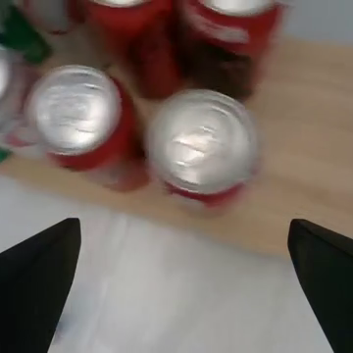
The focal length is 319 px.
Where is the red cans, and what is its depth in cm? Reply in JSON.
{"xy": [205, 147], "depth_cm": 16.1}
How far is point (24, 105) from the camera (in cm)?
20.4
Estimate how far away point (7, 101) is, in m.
0.20
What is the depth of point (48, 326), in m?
0.08
